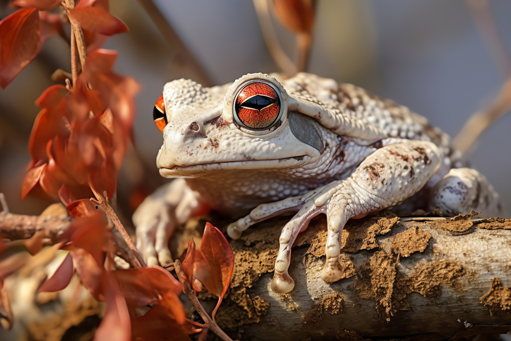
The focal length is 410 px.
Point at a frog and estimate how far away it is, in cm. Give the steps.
Position in the image: (296, 162)
Edges: (158, 159), (490, 185)
Span in the image = √((490 - 158)² + (185 - 159)²) = 333 px
Actual span ≈ 6.0 cm
Distance = focal length × actual span / span in the image = 410 × 6.0 / 333 = 7.4 cm
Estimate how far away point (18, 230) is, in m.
0.071
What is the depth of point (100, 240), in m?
0.046
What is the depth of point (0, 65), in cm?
5.6
